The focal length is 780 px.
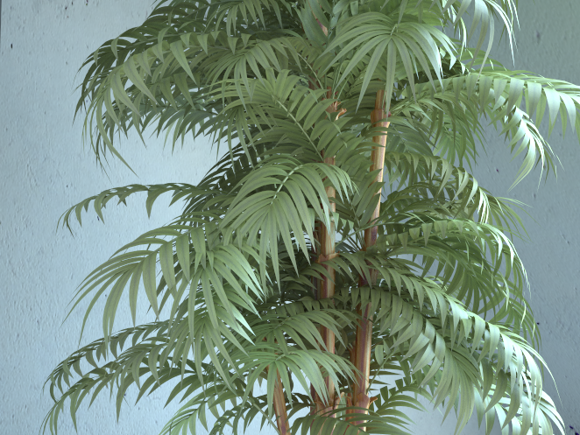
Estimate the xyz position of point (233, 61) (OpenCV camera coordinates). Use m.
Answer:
(-0.08, -0.22, 1.12)

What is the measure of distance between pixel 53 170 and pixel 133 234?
297 millimetres

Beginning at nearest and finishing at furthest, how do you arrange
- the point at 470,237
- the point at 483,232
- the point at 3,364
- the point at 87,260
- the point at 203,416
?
the point at 483,232
the point at 470,237
the point at 203,416
the point at 3,364
the point at 87,260

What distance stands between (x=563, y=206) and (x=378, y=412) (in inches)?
43.3

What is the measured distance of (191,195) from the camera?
1.20 meters

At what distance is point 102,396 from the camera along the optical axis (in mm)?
2194

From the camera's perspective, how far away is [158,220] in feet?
7.64

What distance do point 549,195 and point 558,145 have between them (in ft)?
0.58

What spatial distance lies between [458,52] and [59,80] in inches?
46.0

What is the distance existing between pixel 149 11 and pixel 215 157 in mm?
479

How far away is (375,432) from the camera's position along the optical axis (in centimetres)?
118

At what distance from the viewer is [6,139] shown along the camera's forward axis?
211 cm

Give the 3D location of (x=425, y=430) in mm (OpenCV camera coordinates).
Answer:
(494, 777, 2825)

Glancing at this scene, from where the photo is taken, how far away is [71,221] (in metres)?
2.19

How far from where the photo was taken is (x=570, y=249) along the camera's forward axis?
2.30 metres

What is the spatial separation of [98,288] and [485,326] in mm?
1342

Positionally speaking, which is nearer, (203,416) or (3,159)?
(203,416)

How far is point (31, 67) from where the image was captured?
2163mm

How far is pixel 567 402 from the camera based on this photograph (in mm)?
2706

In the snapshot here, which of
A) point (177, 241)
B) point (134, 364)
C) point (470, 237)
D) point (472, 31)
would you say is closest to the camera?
point (472, 31)

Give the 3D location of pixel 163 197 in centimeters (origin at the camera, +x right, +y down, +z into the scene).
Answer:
(-38, -6, 235)

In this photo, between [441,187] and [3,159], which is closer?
[441,187]

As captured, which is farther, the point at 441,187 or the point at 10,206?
the point at 10,206
